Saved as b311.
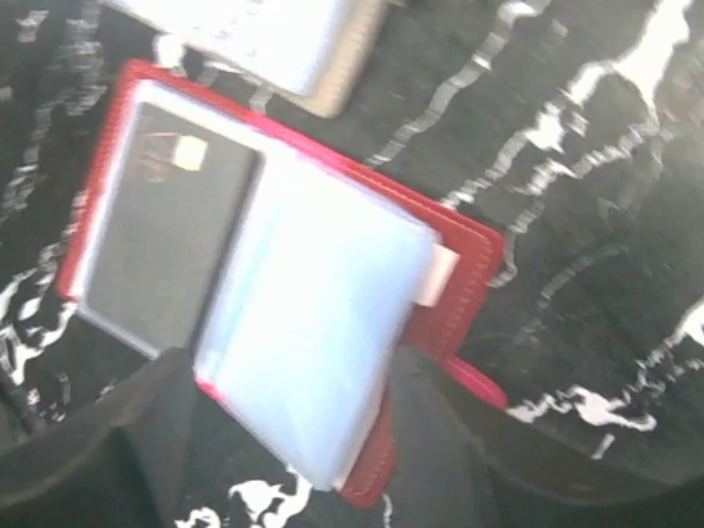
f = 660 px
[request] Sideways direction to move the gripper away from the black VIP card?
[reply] right
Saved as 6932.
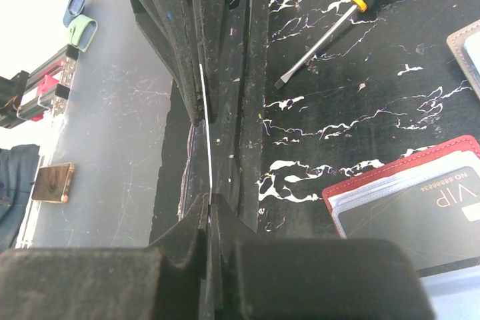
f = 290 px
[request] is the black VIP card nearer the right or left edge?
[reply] right
